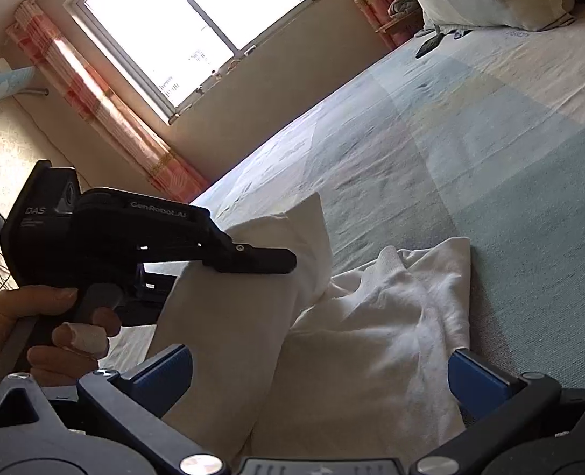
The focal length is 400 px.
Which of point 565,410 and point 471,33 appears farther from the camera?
point 471,33

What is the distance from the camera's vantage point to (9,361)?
184 mm

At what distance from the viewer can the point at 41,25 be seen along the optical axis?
229.8 centimetres

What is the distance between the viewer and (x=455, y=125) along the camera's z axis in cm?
52.4

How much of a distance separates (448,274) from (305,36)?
8.144 feet

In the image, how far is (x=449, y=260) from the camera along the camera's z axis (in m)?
0.307

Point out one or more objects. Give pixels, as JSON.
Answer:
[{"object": "bright window", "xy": [195, 16]}]

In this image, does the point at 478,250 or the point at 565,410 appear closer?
the point at 565,410

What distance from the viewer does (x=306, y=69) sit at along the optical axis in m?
2.497

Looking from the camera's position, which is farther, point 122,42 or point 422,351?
point 122,42

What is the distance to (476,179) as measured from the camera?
1.276ft

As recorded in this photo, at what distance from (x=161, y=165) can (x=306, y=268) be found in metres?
2.682

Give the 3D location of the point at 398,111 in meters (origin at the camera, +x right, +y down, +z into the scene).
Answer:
(0.200, -0.244, 0.729)

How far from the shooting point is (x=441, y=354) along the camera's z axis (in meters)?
0.228

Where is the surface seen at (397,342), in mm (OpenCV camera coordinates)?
(76, 77, 281)

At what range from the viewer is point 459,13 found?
0.813 metres

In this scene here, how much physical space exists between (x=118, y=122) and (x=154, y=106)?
0.296m

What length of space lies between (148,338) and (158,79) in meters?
2.540
